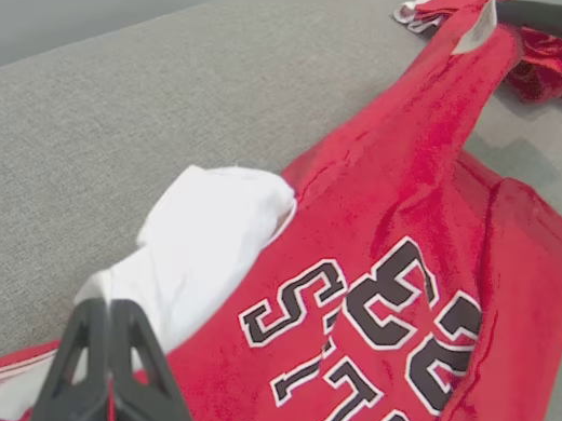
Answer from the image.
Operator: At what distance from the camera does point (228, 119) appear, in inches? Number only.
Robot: 14.7
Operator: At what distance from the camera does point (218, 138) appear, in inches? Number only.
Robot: 14.3
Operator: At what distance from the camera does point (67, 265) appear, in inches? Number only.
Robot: 10.3
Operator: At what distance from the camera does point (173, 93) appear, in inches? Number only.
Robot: 14.3
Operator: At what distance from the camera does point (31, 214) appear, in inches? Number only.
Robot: 10.7
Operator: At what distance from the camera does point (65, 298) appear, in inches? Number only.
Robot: 9.9
